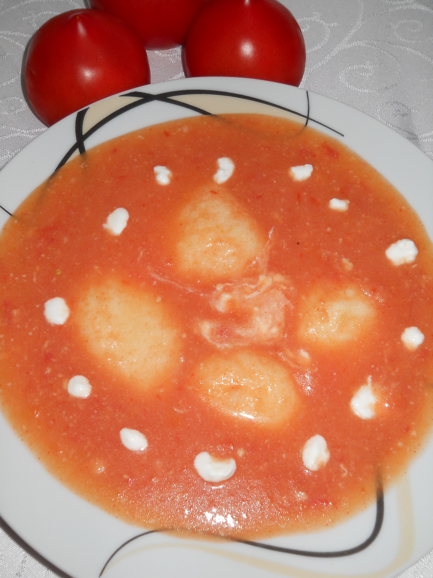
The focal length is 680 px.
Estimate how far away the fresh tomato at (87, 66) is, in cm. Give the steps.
Edges: (25, 93), (142, 43)
Physical size ≈ 6.0 cm
Size in the image = √((142 - 25)² + (93 - 43)²) = 127 px
Depth = focal length · physical size / size in the image = 680 · 6.0 / 127 = 32.1 cm
